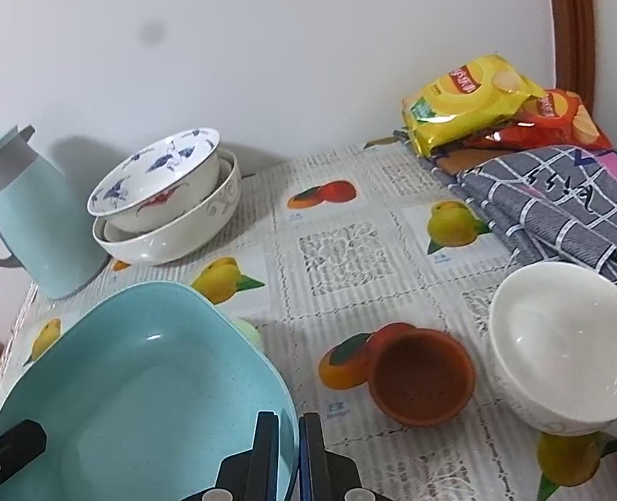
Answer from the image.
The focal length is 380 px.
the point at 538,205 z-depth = 28.7 centimeters.
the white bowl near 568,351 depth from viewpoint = 23.5 centimeters.
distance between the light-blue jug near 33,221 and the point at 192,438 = 41.1 centimeters.
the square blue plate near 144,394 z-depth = 14.3 centimeters.
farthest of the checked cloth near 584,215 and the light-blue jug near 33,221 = The light-blue jug.
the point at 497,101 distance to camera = 39.4 centimeters.
